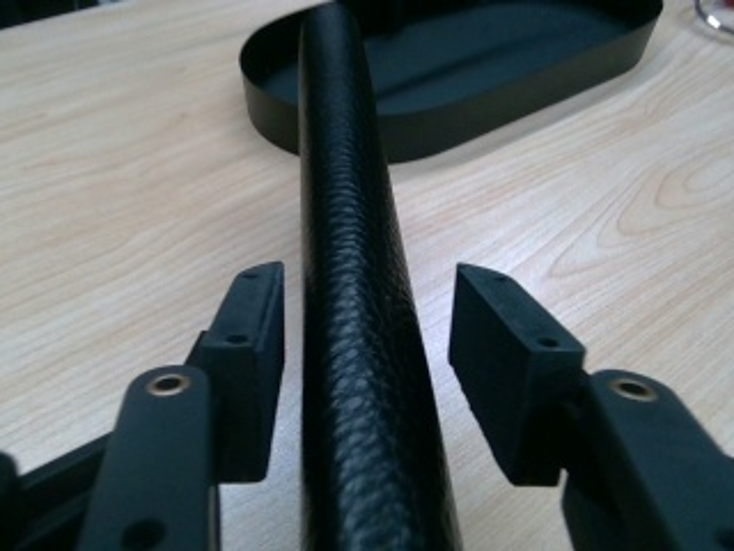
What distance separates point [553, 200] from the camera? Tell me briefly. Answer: 24.8 cm or so.
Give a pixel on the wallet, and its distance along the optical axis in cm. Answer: I don't see the wallet anywhere in the frame.
